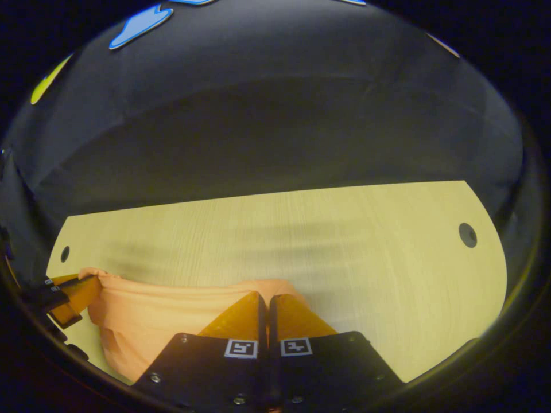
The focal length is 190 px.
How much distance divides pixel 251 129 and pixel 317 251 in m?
0.21

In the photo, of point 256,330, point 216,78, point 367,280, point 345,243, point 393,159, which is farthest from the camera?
point 393,159

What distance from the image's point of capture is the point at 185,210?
0.32m

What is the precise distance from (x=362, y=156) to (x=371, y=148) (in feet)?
0.07

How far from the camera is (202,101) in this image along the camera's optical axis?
0.601ft

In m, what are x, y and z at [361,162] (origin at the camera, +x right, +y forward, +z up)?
(0.147, 0.281, 0.085)

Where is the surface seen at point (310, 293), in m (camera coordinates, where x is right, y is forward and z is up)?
(0.043, 0.195, -0.117)

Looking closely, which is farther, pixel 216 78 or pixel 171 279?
pixel 171 279

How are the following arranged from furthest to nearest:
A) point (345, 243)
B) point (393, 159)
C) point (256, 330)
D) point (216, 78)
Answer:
point (393, 159) > point (345, 243) > point (216, 78) > point (256, 330)

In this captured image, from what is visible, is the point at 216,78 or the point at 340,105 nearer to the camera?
the point at 216,78

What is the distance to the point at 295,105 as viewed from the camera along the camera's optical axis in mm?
202

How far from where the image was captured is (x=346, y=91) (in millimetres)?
183

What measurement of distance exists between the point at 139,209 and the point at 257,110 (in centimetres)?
34.0

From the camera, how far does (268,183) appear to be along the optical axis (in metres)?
0.31

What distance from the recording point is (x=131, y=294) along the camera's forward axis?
0.589 ft

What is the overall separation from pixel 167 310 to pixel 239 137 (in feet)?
0.92

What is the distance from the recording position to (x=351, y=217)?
0.28 metres

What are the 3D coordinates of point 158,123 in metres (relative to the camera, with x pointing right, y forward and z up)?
(-0.160, 0.194, 0.133)

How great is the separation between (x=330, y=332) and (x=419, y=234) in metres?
0.26

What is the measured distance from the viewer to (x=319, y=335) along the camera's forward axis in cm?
7.1

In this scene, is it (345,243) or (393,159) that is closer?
(345,243)

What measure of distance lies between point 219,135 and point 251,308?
0.23 m

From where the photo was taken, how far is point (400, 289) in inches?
6.94
